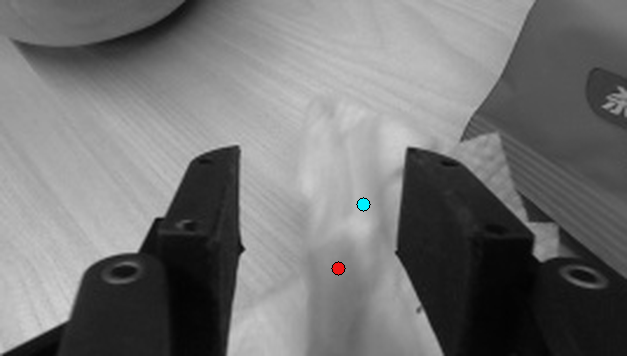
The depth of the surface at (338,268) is 13.9 cm.
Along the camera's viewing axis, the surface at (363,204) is 14.1 cm out.
